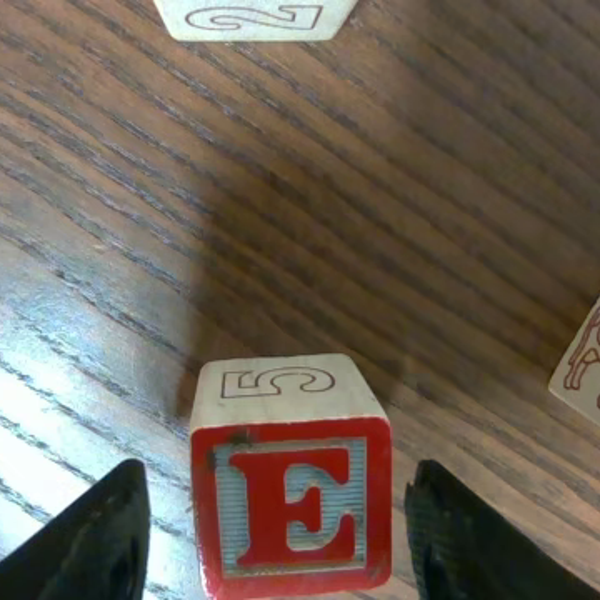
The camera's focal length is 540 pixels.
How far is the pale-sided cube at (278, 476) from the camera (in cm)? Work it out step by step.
Real span ≈ 2.9 cm
Edges: (194, 481), (389, 470)
Span in the image = √((389 − 194)² + (481 − 470)²) = 195 px
Depth = focal length × real span / span in the image = 540 × 2.9 / 195 = 8.0 cm
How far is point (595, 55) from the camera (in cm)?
9.9
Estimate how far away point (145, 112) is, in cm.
9.7
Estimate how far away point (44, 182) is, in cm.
9.9
